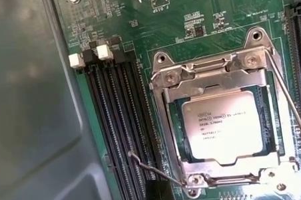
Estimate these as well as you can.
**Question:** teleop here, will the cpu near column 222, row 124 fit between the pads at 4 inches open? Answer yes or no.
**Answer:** Yes

